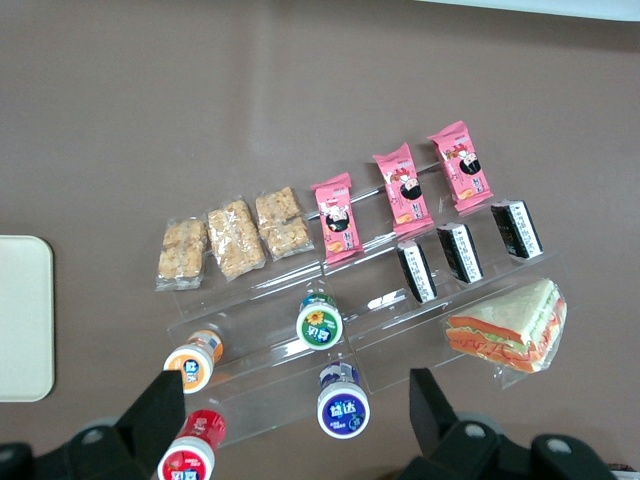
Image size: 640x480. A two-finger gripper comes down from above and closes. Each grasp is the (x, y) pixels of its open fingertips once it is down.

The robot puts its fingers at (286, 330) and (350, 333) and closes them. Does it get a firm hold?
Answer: Yes

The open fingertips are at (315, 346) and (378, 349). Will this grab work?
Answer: No

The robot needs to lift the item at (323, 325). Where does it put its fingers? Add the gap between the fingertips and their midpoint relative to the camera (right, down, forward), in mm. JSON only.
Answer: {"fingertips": [[290, 323], [348, 320]], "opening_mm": 74, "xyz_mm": [-6, 103, 488]}

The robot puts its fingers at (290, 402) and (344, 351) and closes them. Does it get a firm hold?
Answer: No

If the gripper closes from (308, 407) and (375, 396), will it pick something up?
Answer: Yes

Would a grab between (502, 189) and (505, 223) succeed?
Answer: No

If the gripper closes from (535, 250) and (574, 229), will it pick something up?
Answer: No

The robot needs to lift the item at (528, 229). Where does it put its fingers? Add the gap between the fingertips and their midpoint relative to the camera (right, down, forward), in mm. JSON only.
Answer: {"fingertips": [[488, 235], [537, 218]], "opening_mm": 70, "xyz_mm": [252, -18, 514]}

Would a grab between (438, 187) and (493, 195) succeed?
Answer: No

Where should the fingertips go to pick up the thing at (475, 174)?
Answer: [[431, 183], [479, 155]]

